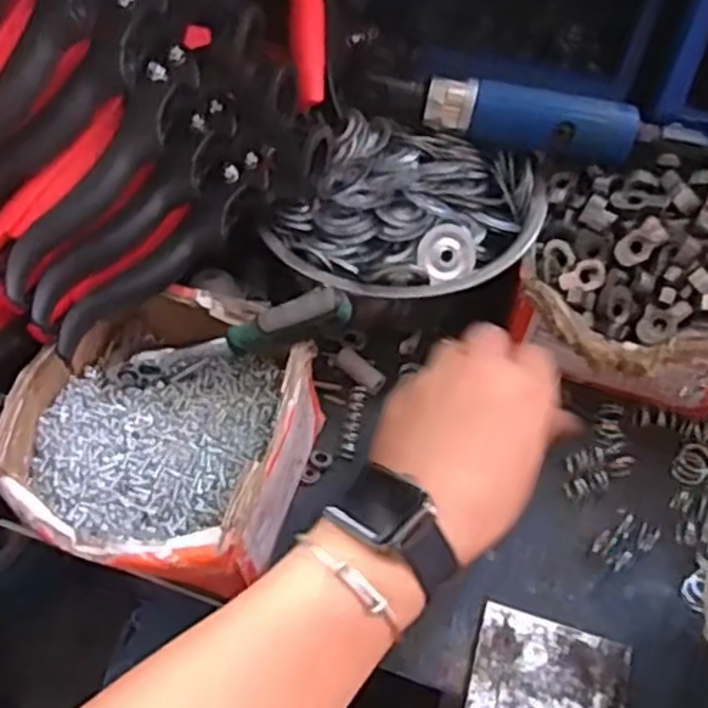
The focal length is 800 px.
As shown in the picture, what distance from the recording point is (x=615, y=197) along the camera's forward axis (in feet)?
1.668

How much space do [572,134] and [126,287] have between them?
281mm

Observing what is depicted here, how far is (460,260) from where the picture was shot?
48.3 centimetres

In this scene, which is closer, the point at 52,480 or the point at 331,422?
the point at 52,480

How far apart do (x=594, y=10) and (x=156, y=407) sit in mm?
532

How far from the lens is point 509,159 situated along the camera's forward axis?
52.4 cm

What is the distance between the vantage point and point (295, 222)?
0.492 metres

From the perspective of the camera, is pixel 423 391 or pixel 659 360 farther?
pixel 659 360

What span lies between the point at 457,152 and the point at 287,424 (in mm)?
224

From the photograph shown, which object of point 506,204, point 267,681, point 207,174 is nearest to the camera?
point 267,681

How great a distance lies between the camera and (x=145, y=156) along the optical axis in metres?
0.425

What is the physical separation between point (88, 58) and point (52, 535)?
0.787ft

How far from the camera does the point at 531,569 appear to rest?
447 mm

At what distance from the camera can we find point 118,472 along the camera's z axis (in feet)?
1.383

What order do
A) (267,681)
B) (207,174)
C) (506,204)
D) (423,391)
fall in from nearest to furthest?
(267,681) < (423,391) < (207,174) < (506,204)

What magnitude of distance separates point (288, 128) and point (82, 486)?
0.780 ft

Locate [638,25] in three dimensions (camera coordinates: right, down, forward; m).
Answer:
(0.198, -0.232, 0.595)

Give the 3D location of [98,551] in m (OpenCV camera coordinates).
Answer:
(-0.123, 0.094, 0.371)

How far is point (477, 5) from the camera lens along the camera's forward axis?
71.3 centimetres

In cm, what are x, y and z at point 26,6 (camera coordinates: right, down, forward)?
(-16.4, -17.4, 39.0)

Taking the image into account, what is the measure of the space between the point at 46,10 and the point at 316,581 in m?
0.299

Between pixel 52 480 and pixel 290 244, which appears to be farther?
pixel 290 244

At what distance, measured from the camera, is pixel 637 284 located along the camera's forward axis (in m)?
0.481
